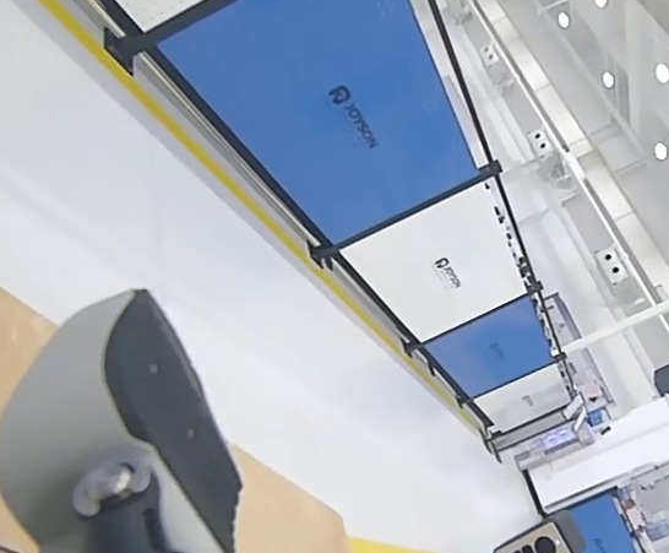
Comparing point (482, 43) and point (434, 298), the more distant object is point (482, 43).
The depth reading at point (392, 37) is 2.46 meters.
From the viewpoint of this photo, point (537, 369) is 5.41 meters away.
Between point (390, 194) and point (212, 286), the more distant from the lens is point (390, 194).
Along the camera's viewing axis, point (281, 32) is 2.37 meters out.
